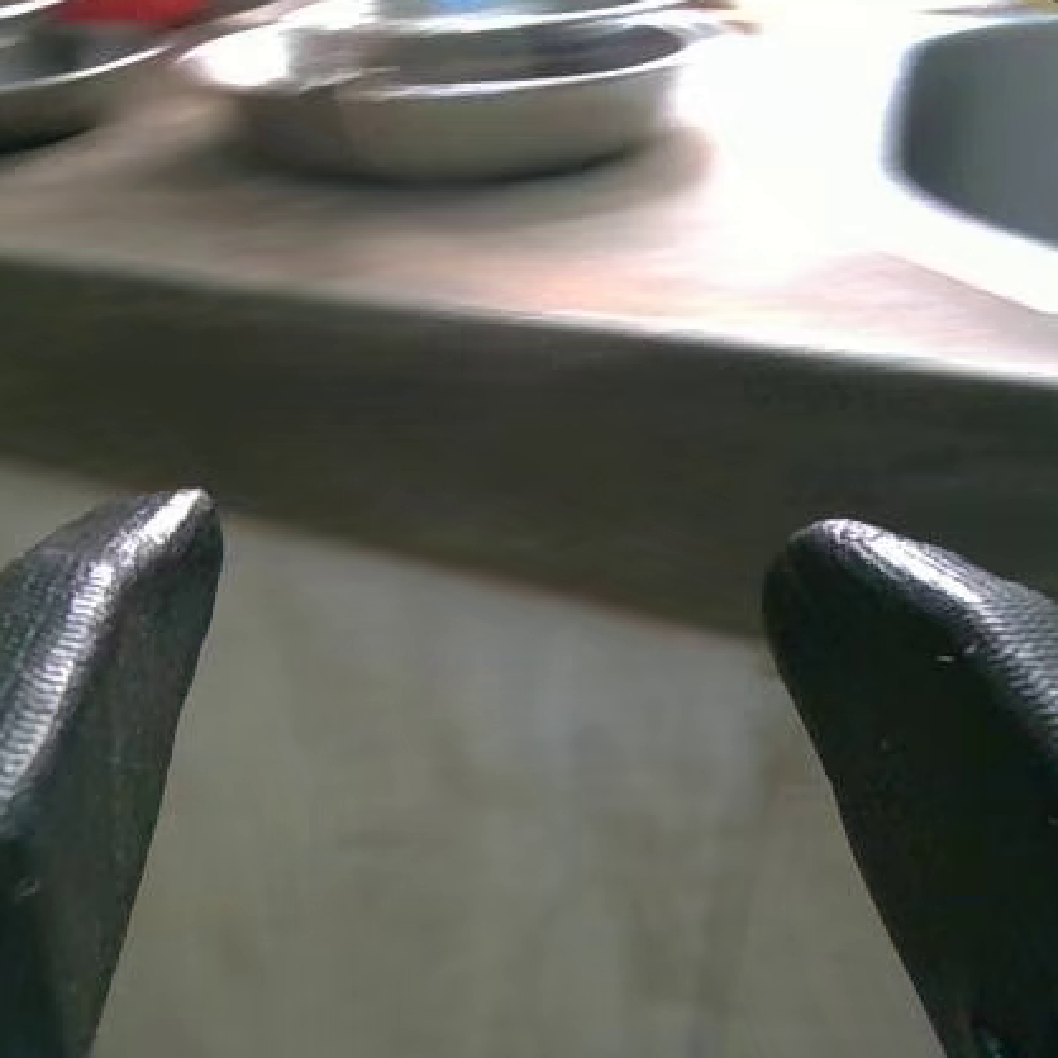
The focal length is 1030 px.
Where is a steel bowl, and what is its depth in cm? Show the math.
Location: (580, 94)
Edges: (237, 106), (670, 95)
Apparent size = √((670 − 237)² + (106 − 95)²) = 433 px
Real size ≈ 14.0 cm
Depth = focal length × real size ÷ apparent size = 1030 × 14.0 ÷ 433 = 33.3 cm
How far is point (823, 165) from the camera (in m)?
0.326
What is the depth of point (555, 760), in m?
0.331
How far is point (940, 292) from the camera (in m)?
0.234
